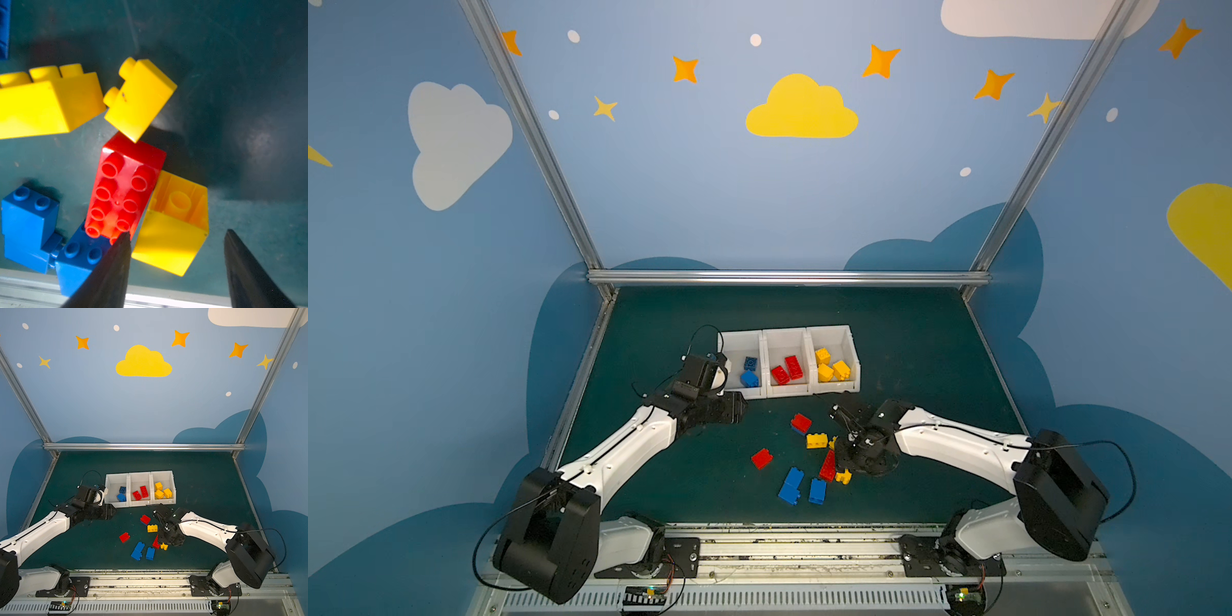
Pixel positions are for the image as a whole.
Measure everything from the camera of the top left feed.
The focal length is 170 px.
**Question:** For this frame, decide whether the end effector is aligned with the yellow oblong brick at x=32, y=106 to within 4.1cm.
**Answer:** no

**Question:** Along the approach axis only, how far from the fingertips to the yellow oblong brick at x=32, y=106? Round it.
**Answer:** 1cm

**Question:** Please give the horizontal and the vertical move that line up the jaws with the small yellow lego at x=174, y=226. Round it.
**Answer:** 0cm to the right and 1cm up

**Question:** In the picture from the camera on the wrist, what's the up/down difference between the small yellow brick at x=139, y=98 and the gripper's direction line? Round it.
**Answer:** 7cm up

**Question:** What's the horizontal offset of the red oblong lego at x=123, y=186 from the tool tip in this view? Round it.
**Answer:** 3cm to the left

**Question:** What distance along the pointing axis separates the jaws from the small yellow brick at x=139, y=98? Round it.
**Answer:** 2cm

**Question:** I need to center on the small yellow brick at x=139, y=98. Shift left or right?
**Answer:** left

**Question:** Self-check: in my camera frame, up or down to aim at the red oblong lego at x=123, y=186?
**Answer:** up

